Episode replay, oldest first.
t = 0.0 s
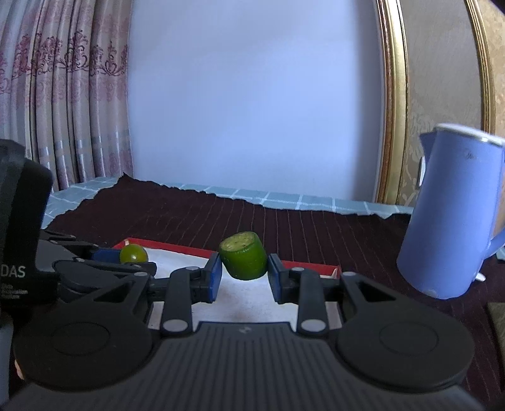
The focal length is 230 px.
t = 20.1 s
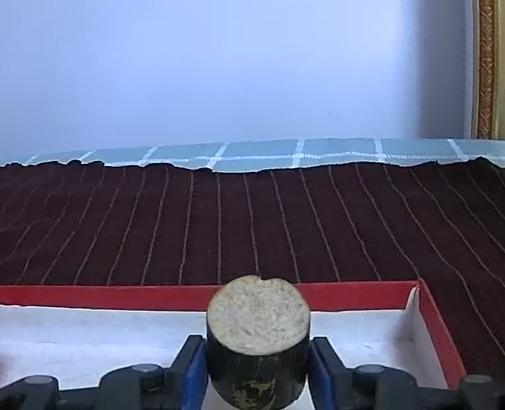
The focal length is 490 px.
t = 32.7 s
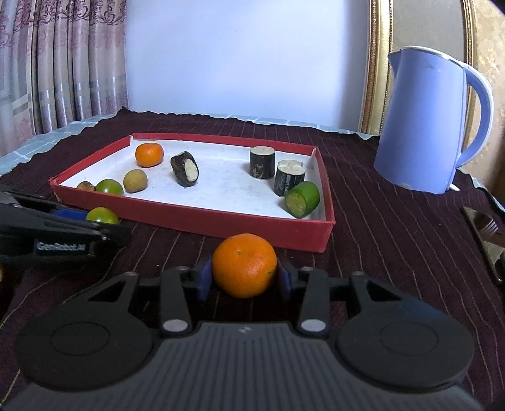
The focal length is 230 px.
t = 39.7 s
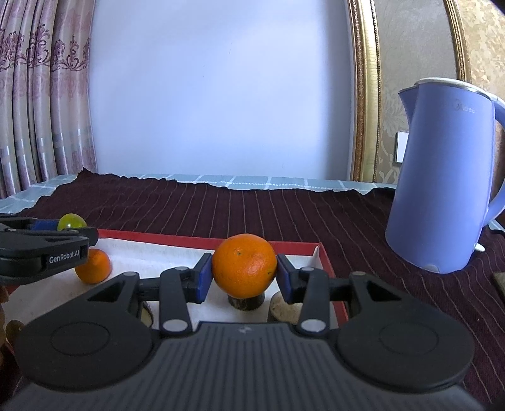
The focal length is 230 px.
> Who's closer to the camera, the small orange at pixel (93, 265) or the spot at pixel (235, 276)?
spot at pixel (235, 276)
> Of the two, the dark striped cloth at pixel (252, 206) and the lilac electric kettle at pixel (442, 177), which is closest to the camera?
lilac electric kettle
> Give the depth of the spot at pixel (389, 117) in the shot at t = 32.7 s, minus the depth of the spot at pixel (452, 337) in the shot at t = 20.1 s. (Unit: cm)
9.2
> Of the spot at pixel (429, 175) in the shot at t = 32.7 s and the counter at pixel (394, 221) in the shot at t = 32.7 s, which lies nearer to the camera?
counter at pixel (394, 221) in the shot at t = 32.7 s
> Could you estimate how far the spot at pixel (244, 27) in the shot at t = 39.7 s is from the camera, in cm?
66.1
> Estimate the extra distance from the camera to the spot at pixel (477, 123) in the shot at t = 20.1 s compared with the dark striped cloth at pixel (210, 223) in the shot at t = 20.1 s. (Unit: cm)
23.3
